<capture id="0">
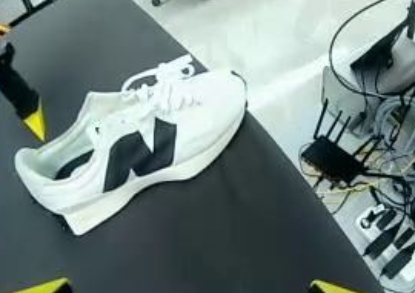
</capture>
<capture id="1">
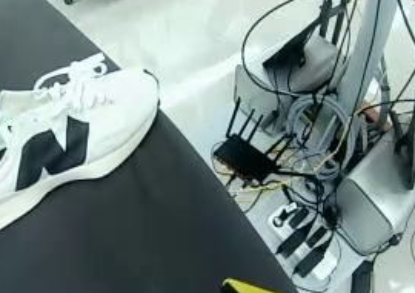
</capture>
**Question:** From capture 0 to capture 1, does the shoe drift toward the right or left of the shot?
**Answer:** left

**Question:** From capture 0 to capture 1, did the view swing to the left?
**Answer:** no

